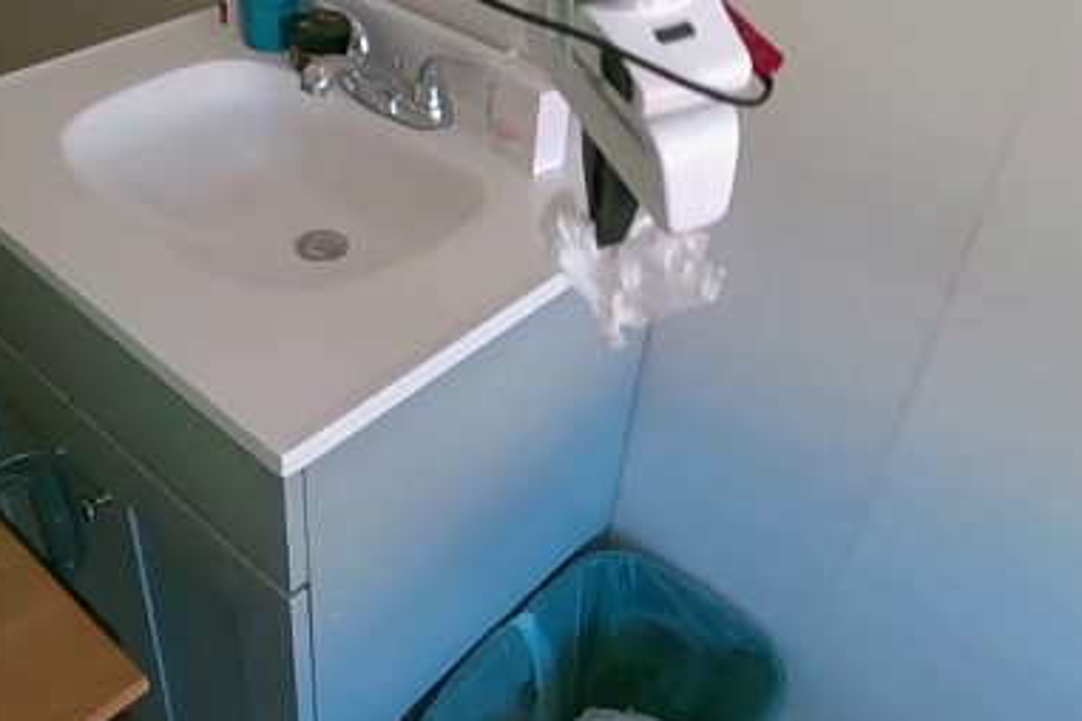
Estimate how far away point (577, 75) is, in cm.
68.3
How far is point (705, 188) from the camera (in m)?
0.605
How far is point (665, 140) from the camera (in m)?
0.582
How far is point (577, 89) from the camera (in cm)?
68.9
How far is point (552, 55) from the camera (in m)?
0.715
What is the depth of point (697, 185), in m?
0.601
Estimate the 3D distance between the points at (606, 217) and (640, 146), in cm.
10.7
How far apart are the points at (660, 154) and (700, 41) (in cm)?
6.2
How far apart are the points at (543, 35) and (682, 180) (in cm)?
17.2
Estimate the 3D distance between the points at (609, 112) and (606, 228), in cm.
10.6
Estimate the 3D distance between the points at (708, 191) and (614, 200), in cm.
10.9
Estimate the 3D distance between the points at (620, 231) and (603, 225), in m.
0.017
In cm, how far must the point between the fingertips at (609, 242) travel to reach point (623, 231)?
2.1
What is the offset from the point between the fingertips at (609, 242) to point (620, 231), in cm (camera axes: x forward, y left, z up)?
-1.9, -0.5, 0.7
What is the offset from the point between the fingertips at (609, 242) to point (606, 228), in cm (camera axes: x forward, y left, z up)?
-2.8, 0.6, 0.9
